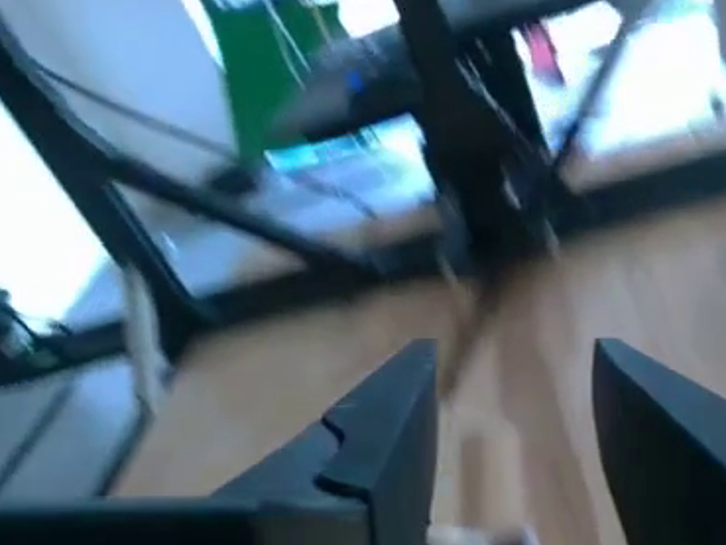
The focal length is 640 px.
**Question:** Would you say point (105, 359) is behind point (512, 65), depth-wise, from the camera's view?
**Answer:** No.

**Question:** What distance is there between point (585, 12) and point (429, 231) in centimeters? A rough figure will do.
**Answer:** 50 centimeters.

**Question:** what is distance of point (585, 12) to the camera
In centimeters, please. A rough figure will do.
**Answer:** 95 centimeters.

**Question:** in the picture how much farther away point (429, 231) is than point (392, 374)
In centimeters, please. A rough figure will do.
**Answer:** 64 centimeters.

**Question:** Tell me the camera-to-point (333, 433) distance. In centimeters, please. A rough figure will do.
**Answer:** 7 centimeters.

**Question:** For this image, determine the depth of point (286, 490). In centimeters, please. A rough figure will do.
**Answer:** 6 centimeters.

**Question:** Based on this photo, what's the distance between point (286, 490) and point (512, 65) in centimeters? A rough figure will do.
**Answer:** 102 centimeters.

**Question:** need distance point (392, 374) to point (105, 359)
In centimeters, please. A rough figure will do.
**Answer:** 79 centimeters.

